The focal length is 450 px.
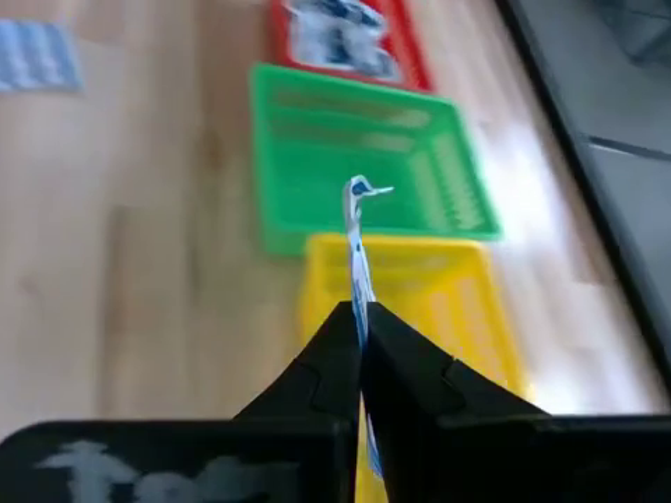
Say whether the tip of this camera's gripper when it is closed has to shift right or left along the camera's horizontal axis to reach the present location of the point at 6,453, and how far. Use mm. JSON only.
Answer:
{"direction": "left", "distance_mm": 34}

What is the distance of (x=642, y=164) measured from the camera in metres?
2.34

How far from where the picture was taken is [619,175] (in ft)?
7.22

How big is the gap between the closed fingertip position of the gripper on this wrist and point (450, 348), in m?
0.19

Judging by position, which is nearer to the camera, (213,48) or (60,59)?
(60,59)

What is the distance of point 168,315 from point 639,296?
14.75 inches

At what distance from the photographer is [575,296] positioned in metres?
0.37

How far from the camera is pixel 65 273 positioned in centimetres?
22.9

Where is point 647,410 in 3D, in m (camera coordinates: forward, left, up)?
(0.349, -0.237, -0.120)

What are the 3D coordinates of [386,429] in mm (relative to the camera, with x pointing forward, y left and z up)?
(82, -9, -32)

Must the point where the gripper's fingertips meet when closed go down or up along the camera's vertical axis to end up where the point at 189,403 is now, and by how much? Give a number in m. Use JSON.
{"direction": "down", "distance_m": 0.058}

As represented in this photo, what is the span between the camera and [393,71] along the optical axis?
341mm

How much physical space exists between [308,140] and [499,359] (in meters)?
0.19

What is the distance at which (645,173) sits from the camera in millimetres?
2309

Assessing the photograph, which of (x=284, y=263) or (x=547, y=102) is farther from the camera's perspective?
(x=547, y=102)

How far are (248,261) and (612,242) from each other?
1.081 feet

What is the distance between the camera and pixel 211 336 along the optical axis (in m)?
0.24

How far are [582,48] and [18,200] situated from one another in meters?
3.10

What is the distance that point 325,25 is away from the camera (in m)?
0.32

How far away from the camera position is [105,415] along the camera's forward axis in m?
0.21

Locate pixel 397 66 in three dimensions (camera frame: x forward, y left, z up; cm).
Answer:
(34.6, -4.7, 14.0)

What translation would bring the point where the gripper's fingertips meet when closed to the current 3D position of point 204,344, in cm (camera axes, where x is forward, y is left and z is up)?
(13.2, 7.8, -3.1)

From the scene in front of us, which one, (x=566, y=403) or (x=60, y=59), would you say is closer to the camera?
(x=60, y=59)

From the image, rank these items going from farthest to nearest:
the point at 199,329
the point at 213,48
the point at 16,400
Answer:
1. the point at 213,48
2. the point at 199,329
3. the point at 16,400

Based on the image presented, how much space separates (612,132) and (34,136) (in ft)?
8.74

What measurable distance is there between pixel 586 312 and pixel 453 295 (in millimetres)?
157

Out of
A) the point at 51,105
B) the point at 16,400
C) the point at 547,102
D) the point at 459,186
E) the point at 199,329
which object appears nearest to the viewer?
the point at 16,400
